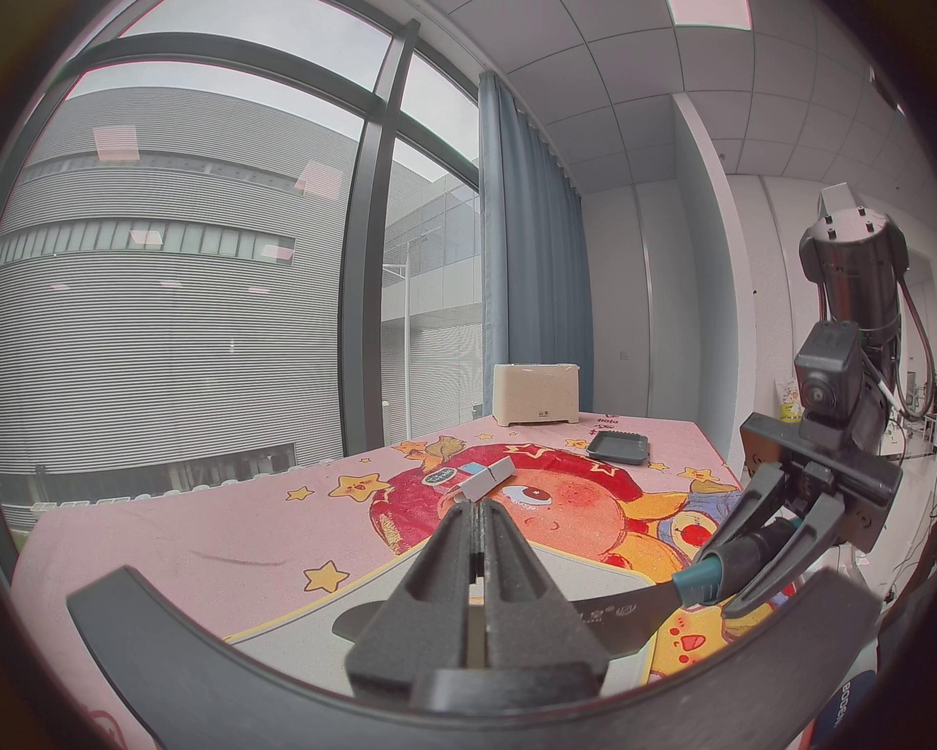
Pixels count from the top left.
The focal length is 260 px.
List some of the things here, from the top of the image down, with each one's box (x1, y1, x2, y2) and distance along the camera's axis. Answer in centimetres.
1. blue curtain: [479, 72, 593, 414]; 116.6 cm
2. white toaster: [492, 364, 579, 426]; 65.3 cm
3. black plastic tray: [587, 431, 648, 465]; 43.4 cm
4. small white box: [489, 457, 516, 486]; 34.5 cm
5. small white box: [459, 469, 498, 502]; 29.6 cm

